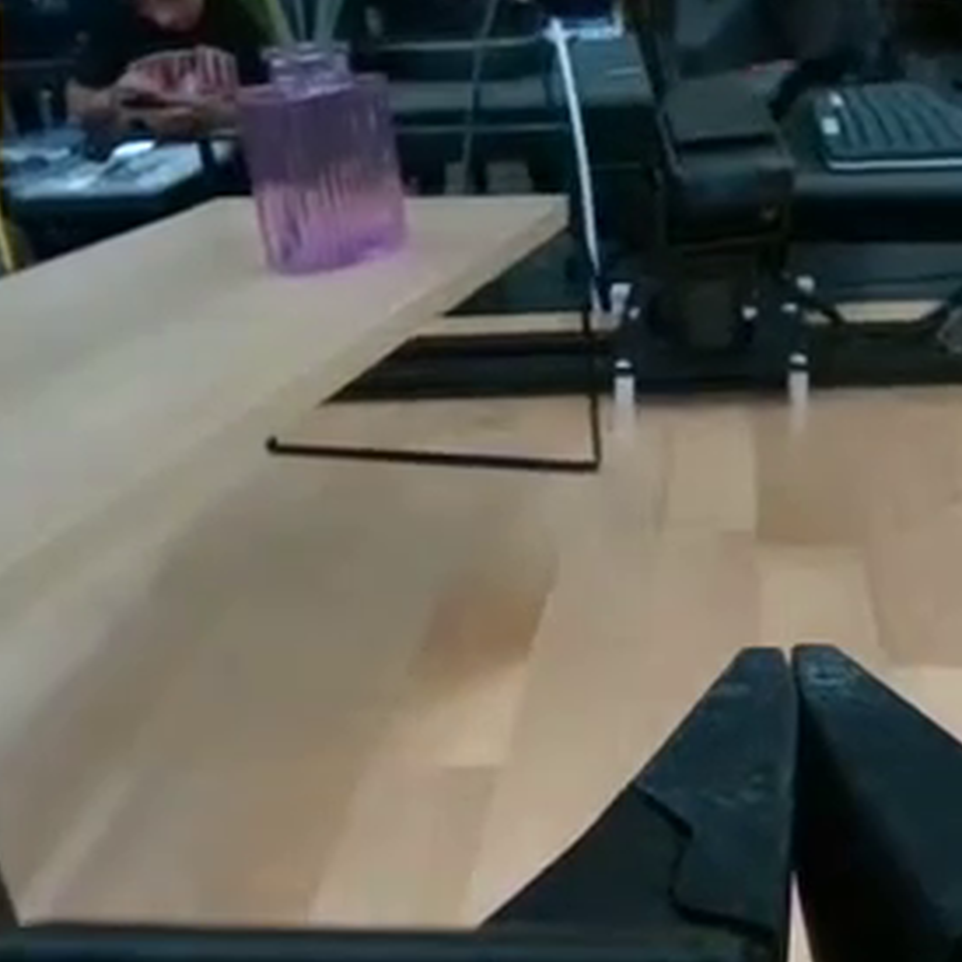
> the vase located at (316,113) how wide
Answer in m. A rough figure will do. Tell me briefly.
About 0.05 metres.
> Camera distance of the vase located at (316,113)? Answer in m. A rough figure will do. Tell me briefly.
Approximately 0.42 metres.
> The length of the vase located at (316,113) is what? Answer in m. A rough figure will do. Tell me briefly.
Looks like 0.08 metres.
